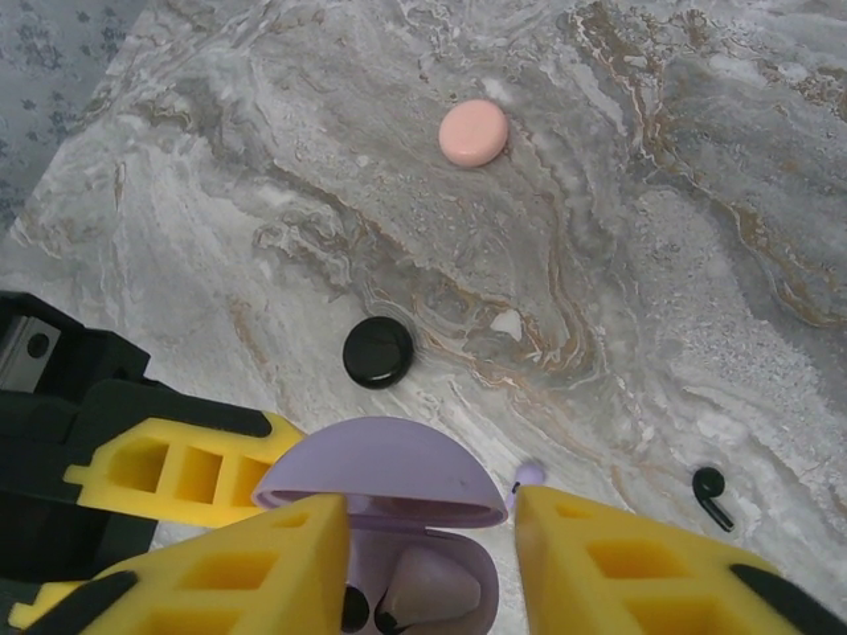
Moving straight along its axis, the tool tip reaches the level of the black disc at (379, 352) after 230 millimeters.
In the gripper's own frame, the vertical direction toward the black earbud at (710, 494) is down.
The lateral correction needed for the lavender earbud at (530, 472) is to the right.
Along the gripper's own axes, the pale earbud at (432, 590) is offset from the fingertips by 0 millimeters right, 11 millimeters down and 7 millimeters back.
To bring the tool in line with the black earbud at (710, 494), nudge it right.
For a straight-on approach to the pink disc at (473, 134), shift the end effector 34 millimeters right and 35 millimeters up.
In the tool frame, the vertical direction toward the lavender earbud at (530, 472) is down.
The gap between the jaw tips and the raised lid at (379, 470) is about 14 millimeters.
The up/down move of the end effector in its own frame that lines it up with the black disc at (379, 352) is 94 millimeters down.
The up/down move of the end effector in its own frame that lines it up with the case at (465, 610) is 18 millimeters down.
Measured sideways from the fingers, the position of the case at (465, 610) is 6 millimeters right.
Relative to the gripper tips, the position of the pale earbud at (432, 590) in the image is lower.
